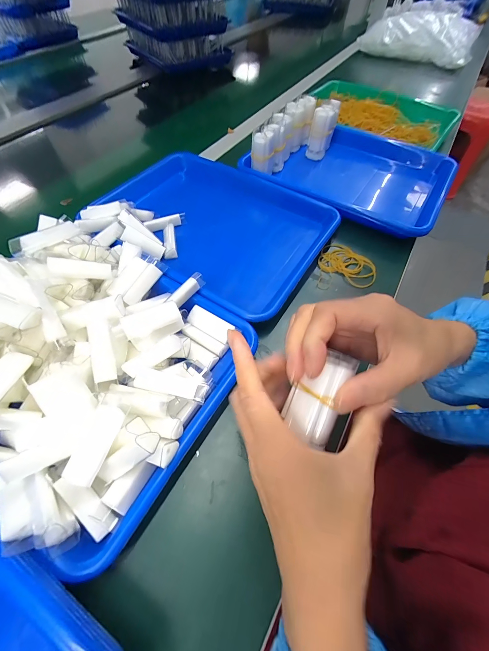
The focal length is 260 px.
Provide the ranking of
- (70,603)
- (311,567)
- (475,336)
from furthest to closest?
(475,336) > (70,603) > (311,567)

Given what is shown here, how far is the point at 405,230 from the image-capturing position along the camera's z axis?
37.6 centimetres

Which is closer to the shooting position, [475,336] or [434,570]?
[434,570]

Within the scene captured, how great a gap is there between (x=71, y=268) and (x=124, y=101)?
45.78 inches

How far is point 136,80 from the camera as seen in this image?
2.604 ft

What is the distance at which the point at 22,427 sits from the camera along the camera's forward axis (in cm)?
20.9

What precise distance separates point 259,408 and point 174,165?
47.2cm

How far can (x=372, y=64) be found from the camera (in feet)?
2.853

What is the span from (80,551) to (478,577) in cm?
26.2

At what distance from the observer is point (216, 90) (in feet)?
2.809

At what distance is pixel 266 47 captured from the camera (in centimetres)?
148.7

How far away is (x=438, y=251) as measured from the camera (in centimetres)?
158.5

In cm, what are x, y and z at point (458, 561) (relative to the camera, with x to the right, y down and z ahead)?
(13.9, 15.3, 16.9)

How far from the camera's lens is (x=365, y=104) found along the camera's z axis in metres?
0.615

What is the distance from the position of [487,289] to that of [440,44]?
3.281ft

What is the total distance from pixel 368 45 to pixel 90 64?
38.92 inches

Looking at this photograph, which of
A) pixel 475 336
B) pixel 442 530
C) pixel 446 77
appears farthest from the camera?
pixel 446 77

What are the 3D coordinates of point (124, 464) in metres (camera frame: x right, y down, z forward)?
(-0.095, 0.111, 0.207)

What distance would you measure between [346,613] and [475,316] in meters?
0.235

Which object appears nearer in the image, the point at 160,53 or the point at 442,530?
the point at 442,530

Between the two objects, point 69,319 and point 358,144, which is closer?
point 69,319

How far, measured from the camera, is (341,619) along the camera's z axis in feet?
0.449

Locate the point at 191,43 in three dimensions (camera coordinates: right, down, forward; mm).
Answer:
(-147, -779, 719)
